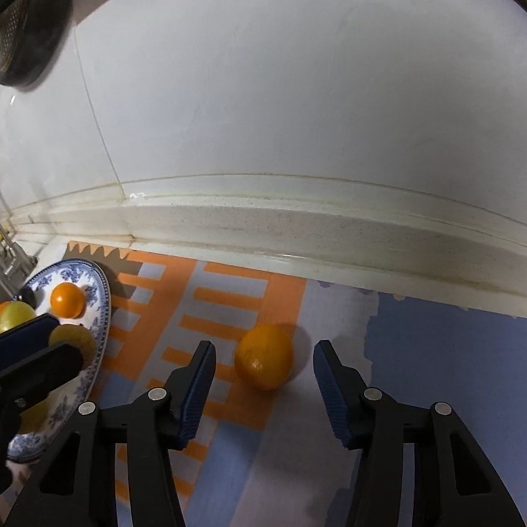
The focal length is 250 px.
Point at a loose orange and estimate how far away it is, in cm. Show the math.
Location: (264, 357)
Endpoints: (233, 355), (294, 359)
Apparent span = sqrt((294 - 233)**2 + (359 - 355)**2) = 61 px
Real span ~ 3.1 cm
Distance from the camera = focal length * real span / apparent span = 250 * 3.1 / 61 = 12.7 cm
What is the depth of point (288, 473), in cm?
9.6
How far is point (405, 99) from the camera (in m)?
0.097
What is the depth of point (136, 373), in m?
0.139
